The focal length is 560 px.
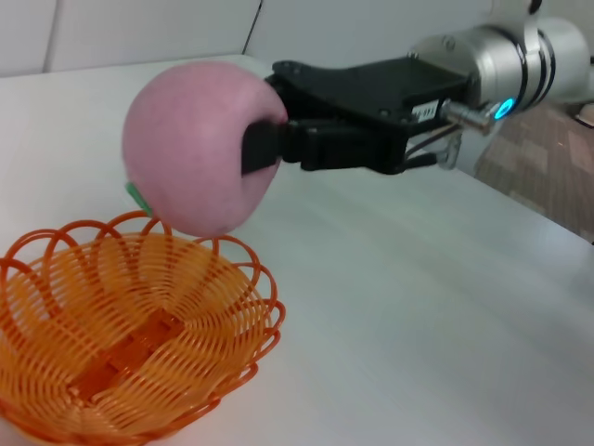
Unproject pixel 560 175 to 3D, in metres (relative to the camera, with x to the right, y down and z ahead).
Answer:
(1.883, -0.354, 3.992)

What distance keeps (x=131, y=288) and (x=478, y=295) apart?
0.322 m

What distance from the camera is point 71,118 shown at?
0.481m

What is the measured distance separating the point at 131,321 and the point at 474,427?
0.727 feet

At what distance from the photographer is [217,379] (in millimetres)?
268

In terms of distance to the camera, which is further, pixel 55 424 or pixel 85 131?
pixel 85 131

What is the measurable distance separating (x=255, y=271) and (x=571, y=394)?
0.896 feet

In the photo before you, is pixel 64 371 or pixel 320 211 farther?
pixel 320 211

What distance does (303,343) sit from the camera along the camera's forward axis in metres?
0.361

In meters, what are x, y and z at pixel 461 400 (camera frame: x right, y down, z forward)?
(0.113, 0.116, 0.376)

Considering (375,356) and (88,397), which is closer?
(88,397)

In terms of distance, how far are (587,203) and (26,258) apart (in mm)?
3941

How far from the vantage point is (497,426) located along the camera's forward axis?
1.211ft

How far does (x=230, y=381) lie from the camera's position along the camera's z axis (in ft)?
0.863

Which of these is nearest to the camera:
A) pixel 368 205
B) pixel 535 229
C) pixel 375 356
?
pixel 375 356

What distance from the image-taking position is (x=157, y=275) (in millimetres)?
335

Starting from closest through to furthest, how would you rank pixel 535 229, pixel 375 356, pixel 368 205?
1. pixel 375 356
2. pixel 368 205
3. pixel 535 229

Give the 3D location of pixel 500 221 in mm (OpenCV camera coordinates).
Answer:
(256, -5, 695)

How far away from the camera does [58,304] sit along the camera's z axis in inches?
11.22

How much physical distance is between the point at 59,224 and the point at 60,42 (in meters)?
0.250

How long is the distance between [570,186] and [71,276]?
161.06 inches

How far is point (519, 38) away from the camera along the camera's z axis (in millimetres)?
330

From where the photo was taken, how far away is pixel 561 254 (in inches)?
26.96
